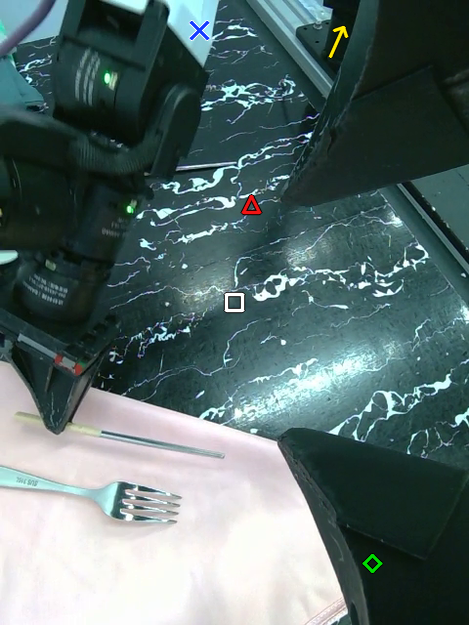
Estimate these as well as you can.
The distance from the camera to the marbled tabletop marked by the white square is 40 centimeters.
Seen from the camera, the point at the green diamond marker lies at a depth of 7 centimeters.
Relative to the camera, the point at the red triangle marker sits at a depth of 46 centimeters.
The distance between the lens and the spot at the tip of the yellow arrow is 51 centimeters.
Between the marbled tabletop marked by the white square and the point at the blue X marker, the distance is 24 centimeters.
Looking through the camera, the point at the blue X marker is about 22 centimeters away.
